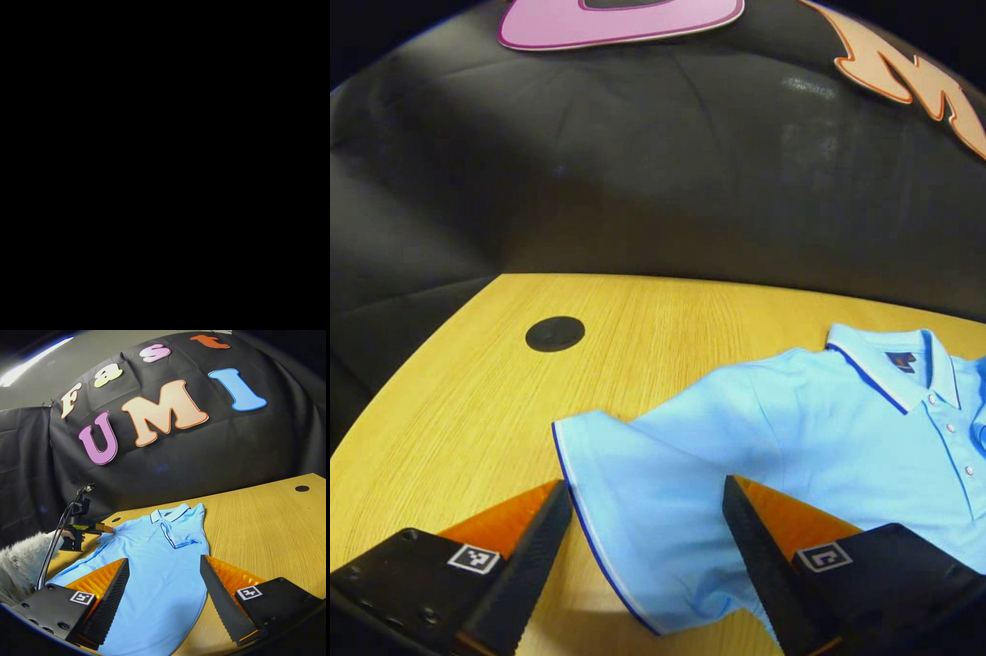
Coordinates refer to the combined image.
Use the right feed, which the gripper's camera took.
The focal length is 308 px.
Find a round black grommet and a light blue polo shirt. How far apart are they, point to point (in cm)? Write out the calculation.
Round black grommet: pixel (555, 334), depth ≈ 24.2 cm
Light blue polo shirt: pixel (824, 434), depth ≈ 16.2 cm
Gap in the image plane ≈ 19.8 cm
Depth gap = 24.2 - 16.2 = 8.0 cm
Distance = √(gap in the image plane² + depth gap²) = √(19.8² + 8.0²) = 21.4 cm
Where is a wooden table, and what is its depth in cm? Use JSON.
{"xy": [467, 405], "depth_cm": 17.3}
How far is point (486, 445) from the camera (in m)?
0.152
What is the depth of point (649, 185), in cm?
26.7
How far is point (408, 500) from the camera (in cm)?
11.0
